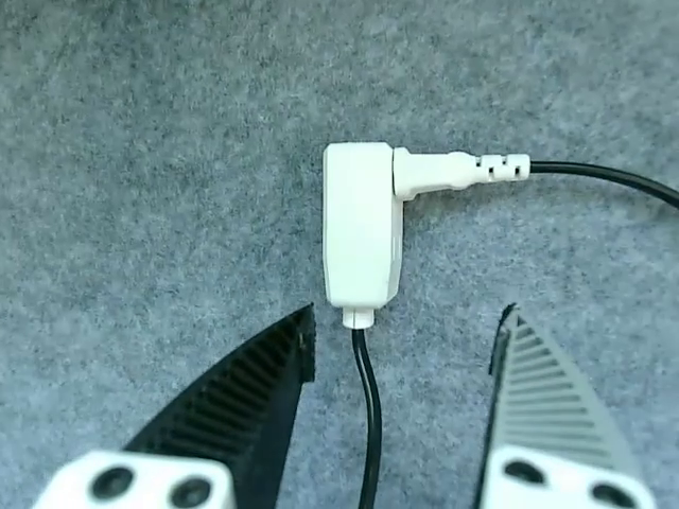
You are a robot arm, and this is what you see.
the white outlet socket near (362, 225)–the surface at (336, 484) distance (centimeters): 10.0
the surface at (279, 80)–the surface at (162, 450) distance (centimeters): 13.1
the surface at (52, 323)–the surface at (75, 308) distance (centimeters): 1.6
the surface at (509, 294)–the surface at (677, 429) distance (centimeters): 6.1
depth reading for the white outlet socket near (362, 225) (centimeters): 13.8
depth at the surface at (52, 323) (centimeters): 21.3
